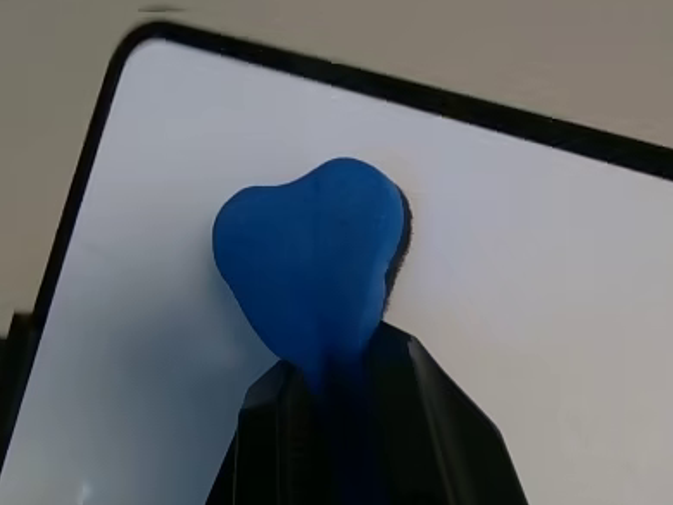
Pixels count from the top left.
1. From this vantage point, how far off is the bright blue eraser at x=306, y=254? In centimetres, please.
13.3 cm.
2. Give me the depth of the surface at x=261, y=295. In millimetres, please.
133 mm.
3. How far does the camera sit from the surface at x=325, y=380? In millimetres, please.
123 mm.
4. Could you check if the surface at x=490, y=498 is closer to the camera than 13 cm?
Yes.
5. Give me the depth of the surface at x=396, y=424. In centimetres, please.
9.2 cm.
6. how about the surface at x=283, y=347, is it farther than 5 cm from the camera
Yes.
